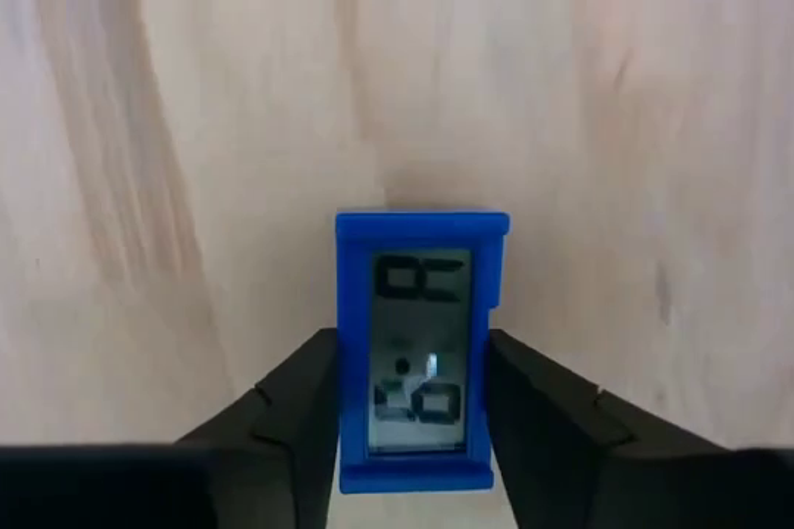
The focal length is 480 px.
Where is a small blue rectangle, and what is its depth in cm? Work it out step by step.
Location: (422, 350)
Edges: (422, 212), (422, 491)
Size in the image = 491 - 212 = 279 px
Physical size ≈ 5.9 cm
Depth = focal length · physical size / size in the image = 480 · 5.9 / 279 = 10.2 cm
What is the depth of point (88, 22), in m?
0.11
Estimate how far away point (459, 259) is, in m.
0.10
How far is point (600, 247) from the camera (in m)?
0.11
